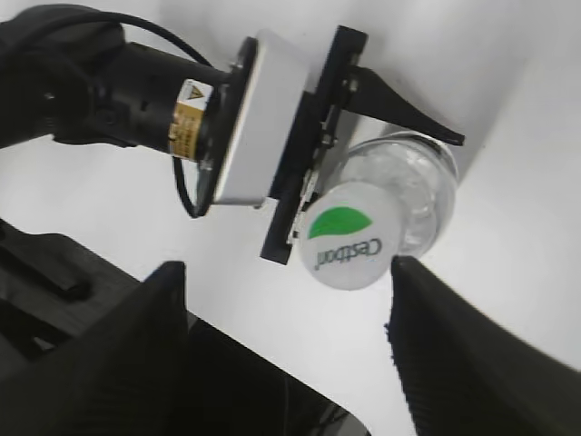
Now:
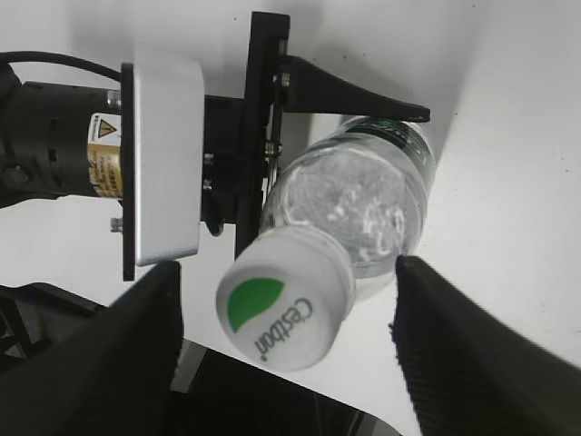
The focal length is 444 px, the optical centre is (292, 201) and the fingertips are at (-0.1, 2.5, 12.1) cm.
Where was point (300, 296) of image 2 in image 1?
[376, 236]
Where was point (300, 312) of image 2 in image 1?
[369, 248]
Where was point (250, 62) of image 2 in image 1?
[327, 65]
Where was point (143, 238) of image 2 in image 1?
[228, 180]
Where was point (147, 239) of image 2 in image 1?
[230, 181]
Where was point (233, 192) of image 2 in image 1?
[292, 166]
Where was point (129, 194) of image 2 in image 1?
[225, 141]
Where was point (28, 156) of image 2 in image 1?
[123, 102]
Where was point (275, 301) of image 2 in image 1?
[355, 231]
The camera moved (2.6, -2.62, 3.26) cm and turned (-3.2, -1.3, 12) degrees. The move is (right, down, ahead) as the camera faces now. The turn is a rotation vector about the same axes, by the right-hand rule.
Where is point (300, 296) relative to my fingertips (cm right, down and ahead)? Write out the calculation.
In image 1: (376, 236)
Lens distortion: small
Without the rotation = (376, 236) rotated by (3.2, 1.3, -12) degrees = (389, 192)
Disparity in y = 192 - 296 = -104 px
Pixels from centre = 192 - 201 = -9 px
Depth = (focal length * move down - pixels from centre * move ahead) / disparity = (444 * (-2.62) - (-9) * 3.26) / (-104) = (-1163.28 - (-29.34)) / (-104) = -1133.94 / (-104) = 10.9 cm
Right of the camera = (x - centre x) * depth / focal length = (300 - 292) * 10.9 / 444 = 0.2 cm
Down from the camera = (y - centre y) * depth / focal length = (296 - 201) * 10.9 / 444 = 2.3 cm
From the fingertips = (right, down, depth) - fingertips = (0.2, 2.3, 10.9) - (-0.1, 2.5, 12.1) = (0.3, -0.2, -1.2) cm
Between the fingers? yes
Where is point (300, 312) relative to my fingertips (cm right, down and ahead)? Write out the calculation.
In image 1: (369, 248)
Lens distortion: small
Without the rotation = (369, 248) rotated by (3.2, 1.3, -12) degrees = (385, 205)
Disparity in y = 205 - 312 = -107 px
Pixels from centre = 205 - 201 = 4 px
Depth = (focal length * move down - pixels from centre * move ahead) / disparity = (444 * (-2.62) - 4 * 3.26) / (-107) = (-1163.28 - 13.04) / (-107) = -1176.32 / (-107) = 11.0 cm
Right of the camera = (x - centre x) * depth / focal length = (300 - 292) * 11.0 / 444 = 0.2 cm
Down from the camera = (y - centre y) * depth / focal length = (312 - 201) * 11.0 / 444 = 2.8 cm
From the fingertips = (right, down, depth) - fingertips = (0.2, 2.8, 11.0) - (-0.1, 2.5, 12.1) = (0.3, 0.3, -1.1) cm
Between the fingers? yes
